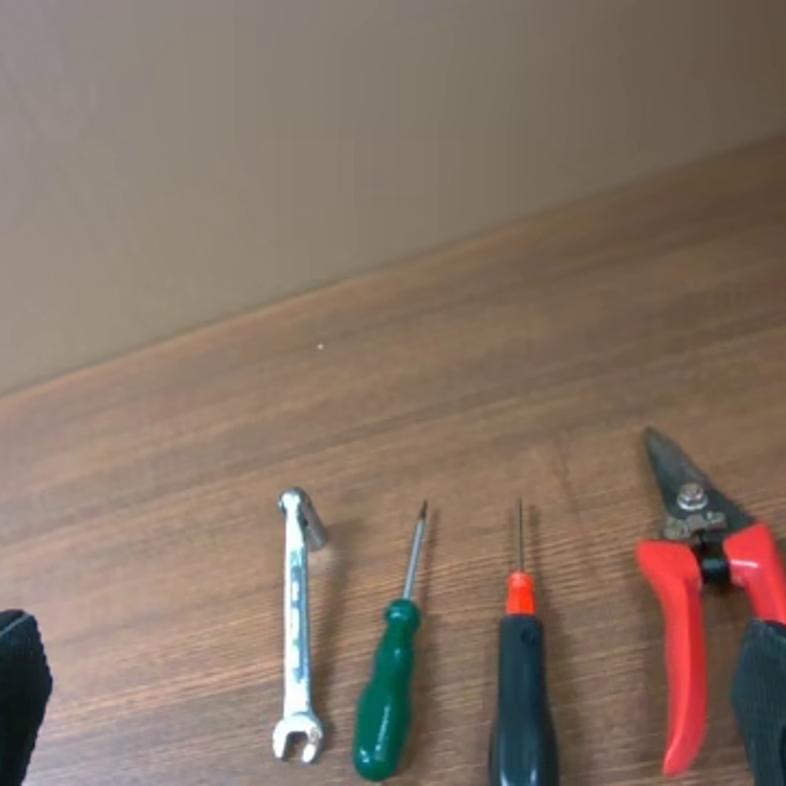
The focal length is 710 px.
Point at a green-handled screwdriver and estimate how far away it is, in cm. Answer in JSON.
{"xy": [396, 656], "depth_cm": 28.0}
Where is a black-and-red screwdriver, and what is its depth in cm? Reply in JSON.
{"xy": [516, 677], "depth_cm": 25.4}
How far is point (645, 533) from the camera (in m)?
0.309
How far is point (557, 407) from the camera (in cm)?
39.6
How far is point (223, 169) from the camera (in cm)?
56.7
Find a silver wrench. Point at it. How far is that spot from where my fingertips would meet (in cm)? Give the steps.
Where the fingertips would meet: pixel (387, 650), depth: about 9.5 cm
Silver wrench: pixel (295, 623), depth: about 31.1 cm
Forward = object depth - fingertip depth = 31.1 - 9.5 = 21.6 cm
Right of the fingertips: about -4.1 cm
Down from the fingertips: about 6.8 cm
Distance = sqrt(forward^2 + right^2 + down^2) = sqrt(21.6^2 + (-4.1)^2 + 6.8^2) = 23.0 cm
